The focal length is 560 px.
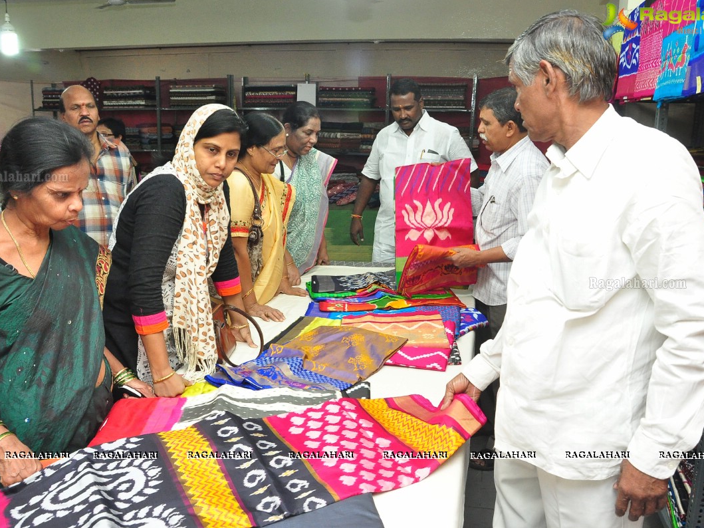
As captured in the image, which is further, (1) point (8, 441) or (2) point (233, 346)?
(2) point (233, 346)

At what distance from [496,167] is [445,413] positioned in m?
1.47

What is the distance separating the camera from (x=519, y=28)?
587 cm

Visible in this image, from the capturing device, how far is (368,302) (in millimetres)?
2749

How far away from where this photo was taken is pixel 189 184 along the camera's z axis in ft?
6.19

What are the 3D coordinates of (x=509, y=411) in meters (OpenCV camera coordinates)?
(0.38, 0.36, 1.37)

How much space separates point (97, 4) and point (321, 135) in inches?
131

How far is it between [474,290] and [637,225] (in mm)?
1798

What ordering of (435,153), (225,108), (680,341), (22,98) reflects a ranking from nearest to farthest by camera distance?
(680,341)
(225,108)
(435,153)
(22,98)

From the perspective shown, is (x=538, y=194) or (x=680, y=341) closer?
(x=680, y=341)

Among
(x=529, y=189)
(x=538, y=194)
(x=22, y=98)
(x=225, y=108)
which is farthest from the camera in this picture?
(x=22, y=98)

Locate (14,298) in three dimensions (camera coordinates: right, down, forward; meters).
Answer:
(-0.79, 0.08, 1.33)

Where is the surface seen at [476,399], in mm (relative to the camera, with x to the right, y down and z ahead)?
(362, 396, 1634)

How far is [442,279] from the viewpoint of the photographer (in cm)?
282

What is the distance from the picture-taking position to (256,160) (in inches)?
103

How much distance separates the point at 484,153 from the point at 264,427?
202 inches

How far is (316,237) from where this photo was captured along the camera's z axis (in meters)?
3.52

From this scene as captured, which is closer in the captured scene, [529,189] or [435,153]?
[529,189]

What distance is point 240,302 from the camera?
2.33 meters

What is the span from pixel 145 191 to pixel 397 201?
138cm

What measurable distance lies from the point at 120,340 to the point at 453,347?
122 centimetres

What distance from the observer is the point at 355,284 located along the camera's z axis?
2965 mm

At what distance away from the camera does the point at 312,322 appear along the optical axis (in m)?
2.47
